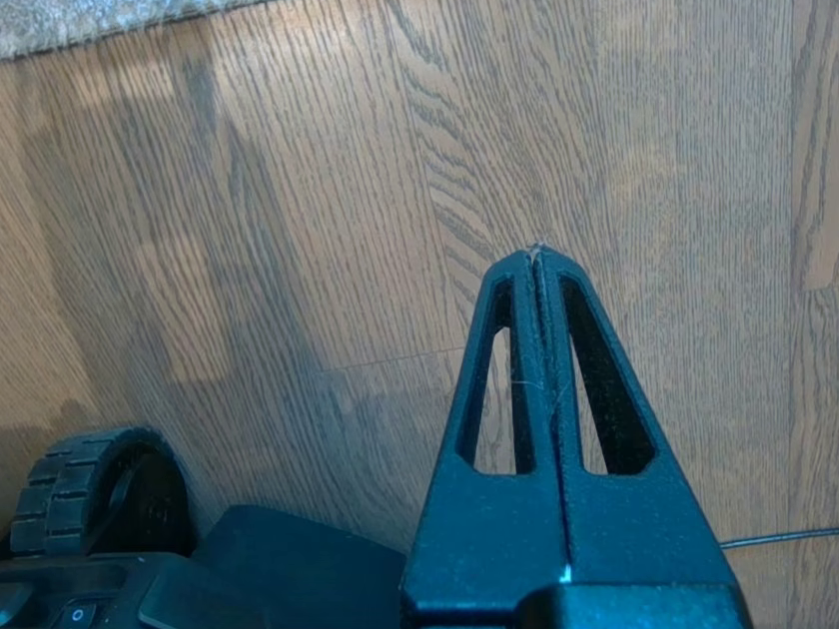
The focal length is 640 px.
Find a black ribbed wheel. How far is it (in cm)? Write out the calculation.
Pixel: (104, 495)
Opposite edges: (20, 493), (185, 490)
Size in pixels = sqrt((185 - 20)^2 + (493 - 490)^2) = 165 px
True size: about 12.3 cm
Distance = focal length * true size / size in pixels = 640 * 12.3 / 165 = 47.7 cm
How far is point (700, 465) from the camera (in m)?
0.546
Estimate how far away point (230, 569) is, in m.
0.469
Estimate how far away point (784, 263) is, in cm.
47.0
